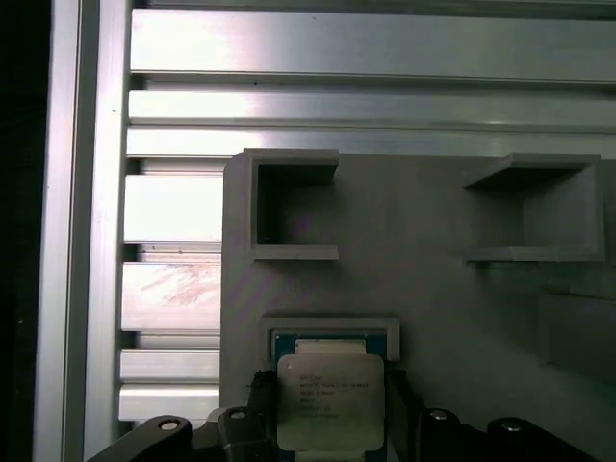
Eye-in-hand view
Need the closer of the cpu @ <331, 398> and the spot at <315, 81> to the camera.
The cpu @ <331, 398>.
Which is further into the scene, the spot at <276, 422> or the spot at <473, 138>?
The spot at <473, 138>.
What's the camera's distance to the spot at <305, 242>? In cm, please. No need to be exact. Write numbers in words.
Seventeen centimetres.
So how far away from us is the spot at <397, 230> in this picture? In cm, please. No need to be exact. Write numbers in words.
Seventeen centimetres.
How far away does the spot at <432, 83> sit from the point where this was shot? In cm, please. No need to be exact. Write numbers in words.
Eighteen centimetres.
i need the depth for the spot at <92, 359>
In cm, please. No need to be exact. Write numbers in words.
Seventeen centimetres.
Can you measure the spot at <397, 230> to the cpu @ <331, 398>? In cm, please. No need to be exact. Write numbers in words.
Eight centimetres.
